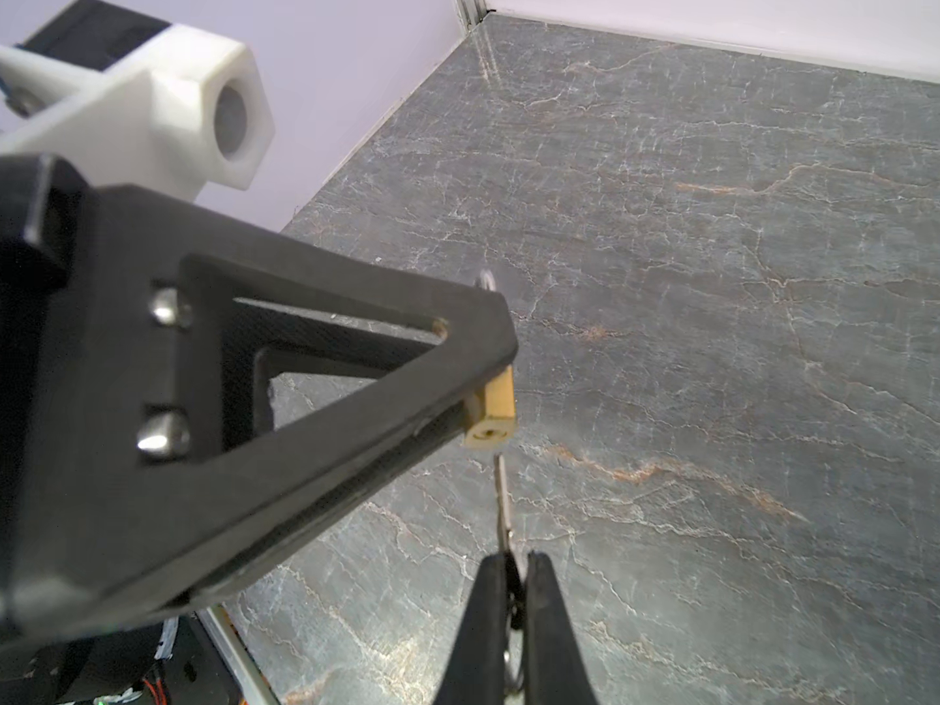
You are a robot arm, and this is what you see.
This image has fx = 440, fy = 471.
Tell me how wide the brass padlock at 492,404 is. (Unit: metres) 0.012 m
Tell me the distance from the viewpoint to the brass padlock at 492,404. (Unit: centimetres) 9.6 cm
